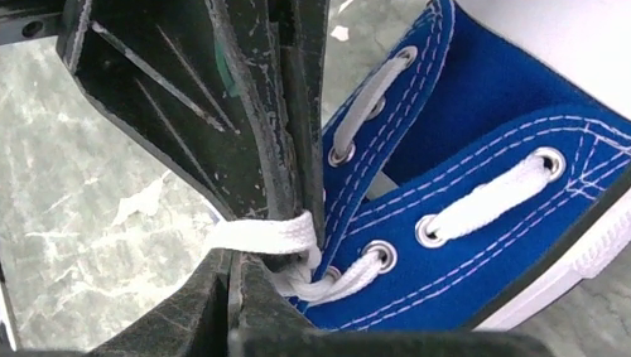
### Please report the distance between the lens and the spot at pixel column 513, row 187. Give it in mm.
146 millimeters.

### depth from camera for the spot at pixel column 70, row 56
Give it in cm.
Around 14.1 centimeters.

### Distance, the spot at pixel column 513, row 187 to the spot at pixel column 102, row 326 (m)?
I get 0.218 meters.

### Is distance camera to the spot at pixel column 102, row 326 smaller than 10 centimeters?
no

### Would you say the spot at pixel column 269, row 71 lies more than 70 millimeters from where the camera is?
yes

